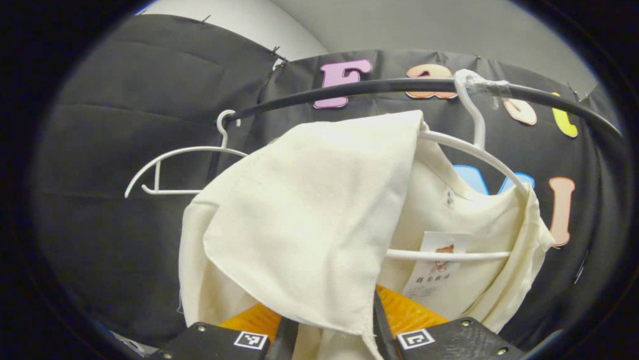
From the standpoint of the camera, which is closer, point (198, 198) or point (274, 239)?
point (274, 239)

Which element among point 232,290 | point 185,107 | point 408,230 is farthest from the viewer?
point 185,107

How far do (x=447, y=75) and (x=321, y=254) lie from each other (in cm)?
101.4

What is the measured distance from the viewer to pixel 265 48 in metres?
0.983

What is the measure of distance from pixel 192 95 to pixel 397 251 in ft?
3.212

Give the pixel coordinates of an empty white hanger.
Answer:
(182, 160)

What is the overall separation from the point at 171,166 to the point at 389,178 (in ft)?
2.913

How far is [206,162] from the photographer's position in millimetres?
840

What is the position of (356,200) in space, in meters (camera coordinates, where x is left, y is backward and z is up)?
(-0.016, -0.086, -0.010)

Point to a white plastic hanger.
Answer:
(482, 151)

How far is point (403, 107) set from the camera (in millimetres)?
743

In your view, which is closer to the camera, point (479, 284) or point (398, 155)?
point (398, 155)

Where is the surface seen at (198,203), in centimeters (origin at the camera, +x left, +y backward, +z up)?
(7.3, -10.3, -1.5)

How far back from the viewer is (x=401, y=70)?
76.7cm

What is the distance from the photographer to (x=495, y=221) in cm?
14.1

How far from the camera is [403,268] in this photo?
14.9cm

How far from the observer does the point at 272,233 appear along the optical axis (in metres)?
0.082

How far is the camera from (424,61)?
0.717m

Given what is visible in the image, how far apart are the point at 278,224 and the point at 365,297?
0.173ft
